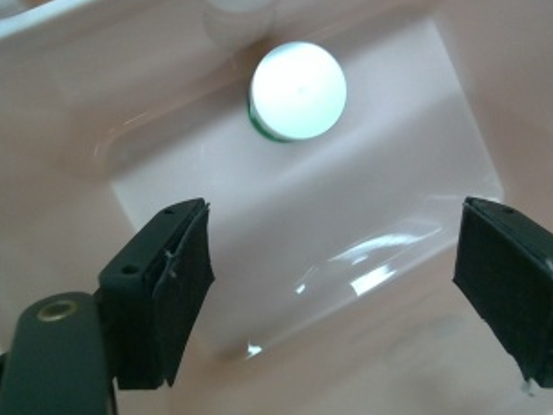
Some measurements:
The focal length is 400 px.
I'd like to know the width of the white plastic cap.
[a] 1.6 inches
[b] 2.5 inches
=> [a] 1.6 inches
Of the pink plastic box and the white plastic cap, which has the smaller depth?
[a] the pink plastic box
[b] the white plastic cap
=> [b] the white plastic cap
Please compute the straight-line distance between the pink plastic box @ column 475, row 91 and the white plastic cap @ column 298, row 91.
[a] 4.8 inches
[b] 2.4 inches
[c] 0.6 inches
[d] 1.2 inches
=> [a] 4.8 inches
